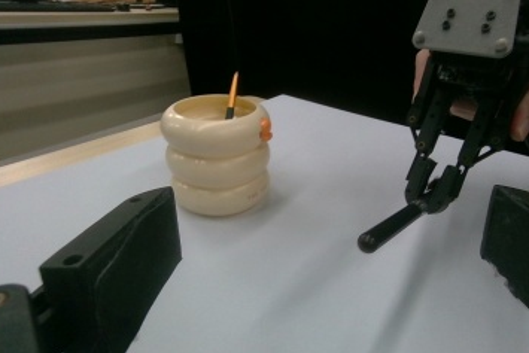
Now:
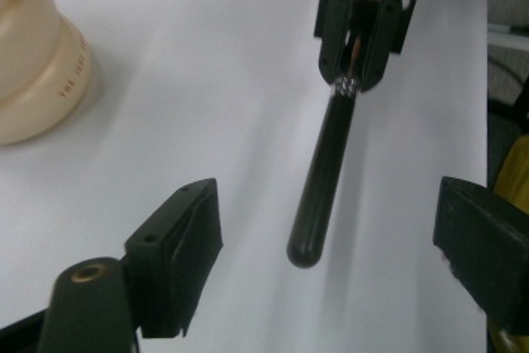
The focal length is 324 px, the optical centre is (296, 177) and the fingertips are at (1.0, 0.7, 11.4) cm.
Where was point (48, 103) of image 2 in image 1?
[238, 201]
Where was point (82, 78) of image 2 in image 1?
[261, 195]
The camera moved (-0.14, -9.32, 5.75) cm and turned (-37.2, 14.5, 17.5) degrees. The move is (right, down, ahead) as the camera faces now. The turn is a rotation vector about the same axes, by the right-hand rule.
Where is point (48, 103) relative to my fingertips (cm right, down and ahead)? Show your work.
In image 1: (238, 201)
Lens distortion: small
With the camera's turn undone = (238, 201) rotated by (37.2, -14.5, -17.5) degrees = (102, 0)
Parallax in y = 0 − 103 = -103 px
Pixels from centre = 0 − 177 = -177 px
Depth = (focal length × move down − pixels from centre × move ahead) / parallax = (324 × (-9.32) − (-177) × 5.75) / (-103) = (-3019.68 − (-1017.75)) / (-103) = -2001.93 / (-103) = 19.4 cm
Right of the camera ≈ -15.0 cm
Down from the camera ≈ -4.5 cm
From the fingertips = (right, down, depth) − fingertips = (-15.0, -4.5, 19.4) − (1.0, 0.7, 11.4) = (-16.0, -5.2, 8.0) cm
Would closing now pinch that exact spot? no
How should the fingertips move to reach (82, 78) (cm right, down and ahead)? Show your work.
In image 1: (261, 195)
Lens distortion: small
With the camera's turn undone = (261, 195) rotated by (37.2, -14.5, -17.5) degrees = (126, -17)
Parallax in y = -17 − 78 = -95 px
Pixels from centre = -17 − 177 = -194 px
Depth = (focal length × move down − pixels from centre × move ahead) / parallax = (324 × (-9.32) − (-194) × 5.75) / (-95) = (-3019.68 − (-1115.5)) / (-95) = -1904.18 / (-95) = 20.0 cm
Right of the camera = (x − centre x) × depth / focal length = (82 − 296) × 20.0 / 324 = -13.2 cm
Down from the camera = (y − centre y) × depth / focal length = (78 − 177) × 20.0 / 324 = -6.1 cm
From the fingertips = (right, down, depth) − fingertips = (-13.2, -6.1, 20.0) − (1.0, 0.7, 11.4) = (-14.2, -6.8, 8.6) cm
Would closing now pinch that exact spot? no
